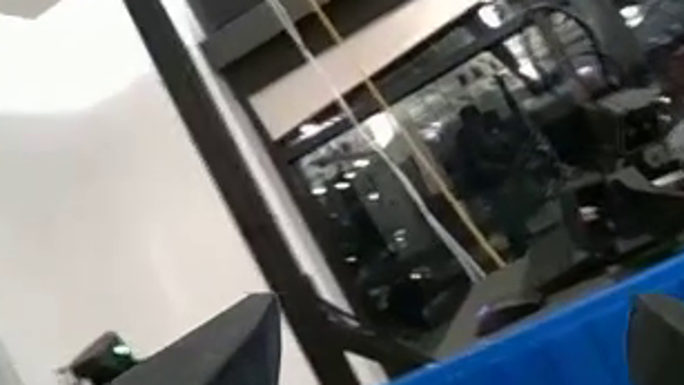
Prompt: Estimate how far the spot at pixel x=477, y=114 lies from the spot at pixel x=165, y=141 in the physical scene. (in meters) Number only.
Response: 1.73

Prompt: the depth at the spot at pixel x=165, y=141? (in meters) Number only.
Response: 3.69

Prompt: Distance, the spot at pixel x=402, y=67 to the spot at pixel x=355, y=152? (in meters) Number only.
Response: 0.57

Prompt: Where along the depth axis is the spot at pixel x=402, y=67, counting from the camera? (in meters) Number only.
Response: 4.25

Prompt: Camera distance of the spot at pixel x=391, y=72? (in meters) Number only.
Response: 4.26

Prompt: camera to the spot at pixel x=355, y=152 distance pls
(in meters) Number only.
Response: 4.28

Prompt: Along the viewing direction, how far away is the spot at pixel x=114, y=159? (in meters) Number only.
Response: 3.76

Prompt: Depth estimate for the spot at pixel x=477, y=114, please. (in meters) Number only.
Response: 4.14

